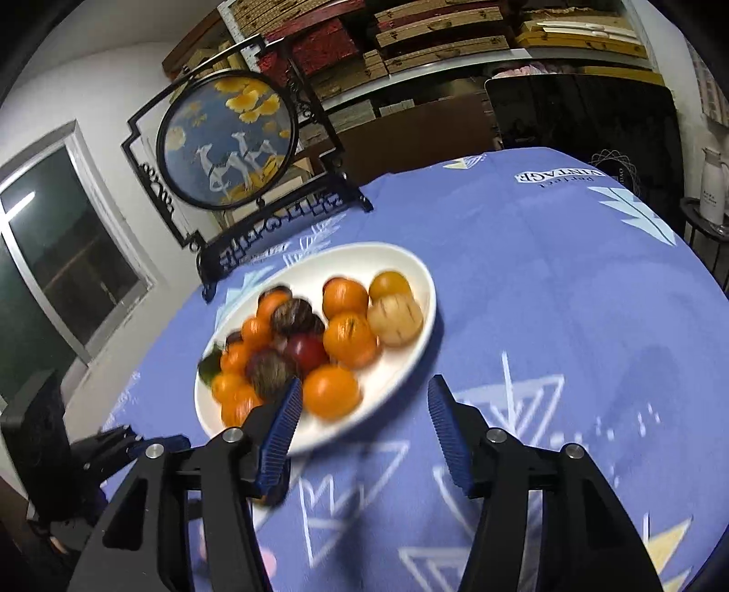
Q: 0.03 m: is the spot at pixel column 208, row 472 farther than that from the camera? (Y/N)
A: Y
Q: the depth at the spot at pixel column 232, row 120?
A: roughly 0.414 m
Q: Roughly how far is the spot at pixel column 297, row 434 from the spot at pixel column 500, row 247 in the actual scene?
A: roughly 0.268 m
